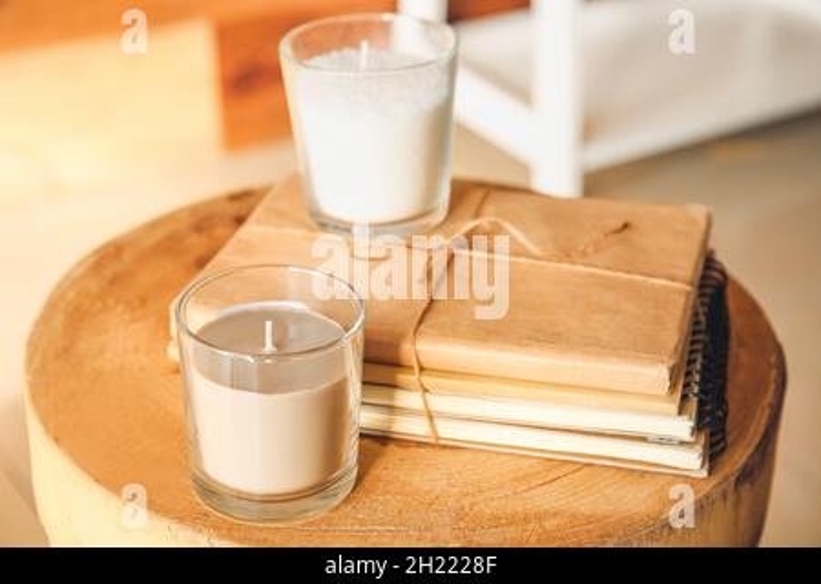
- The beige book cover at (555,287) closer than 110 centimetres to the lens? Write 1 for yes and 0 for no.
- 1
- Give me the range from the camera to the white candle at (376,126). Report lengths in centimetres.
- I'd say 84.9 centimetres.
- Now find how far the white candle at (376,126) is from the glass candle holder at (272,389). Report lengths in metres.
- I'd say 0.172 metres.
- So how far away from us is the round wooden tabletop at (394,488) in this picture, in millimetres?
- Maybe 763 millimetres.
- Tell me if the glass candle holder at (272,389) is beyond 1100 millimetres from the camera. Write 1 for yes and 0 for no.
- 0
